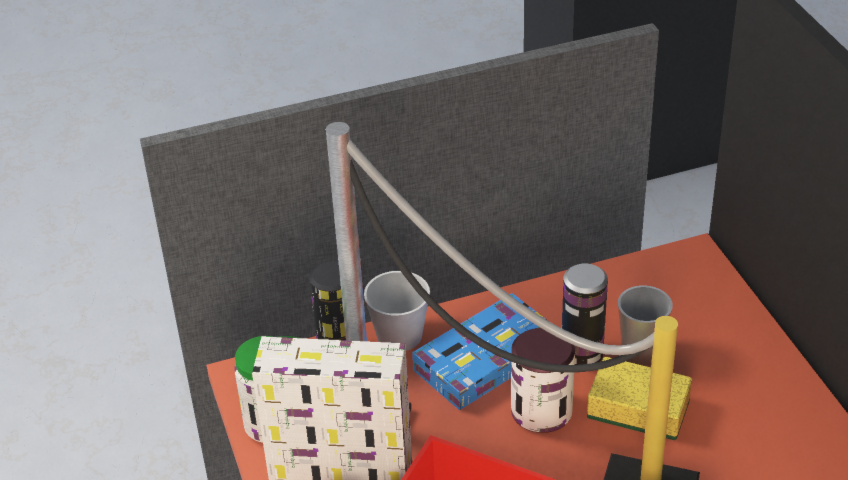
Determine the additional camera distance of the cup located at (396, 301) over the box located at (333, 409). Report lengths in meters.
0.30 m.
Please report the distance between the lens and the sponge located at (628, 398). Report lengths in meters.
1.73 m.
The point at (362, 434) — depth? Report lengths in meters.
1.60 m.
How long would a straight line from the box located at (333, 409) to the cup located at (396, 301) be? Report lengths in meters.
0.33 m.
